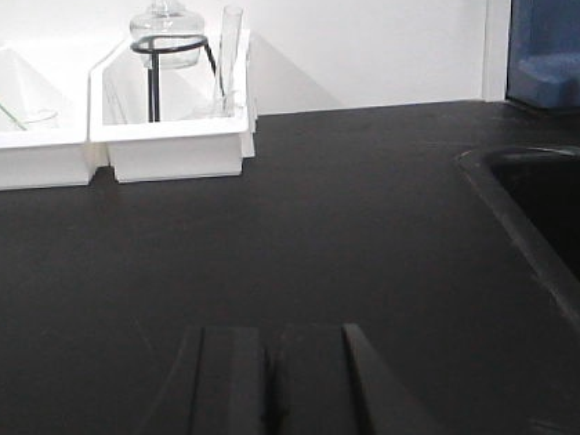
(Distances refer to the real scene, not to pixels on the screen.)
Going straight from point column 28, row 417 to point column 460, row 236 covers 34.3 cm.
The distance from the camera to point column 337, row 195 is 64.1 cm.
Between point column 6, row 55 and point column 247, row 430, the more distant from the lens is point column 6, row 55.
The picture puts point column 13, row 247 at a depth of 58.4 cm.
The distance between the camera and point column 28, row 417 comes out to 38.4 cm.
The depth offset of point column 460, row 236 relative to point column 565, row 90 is -21.6 cm.
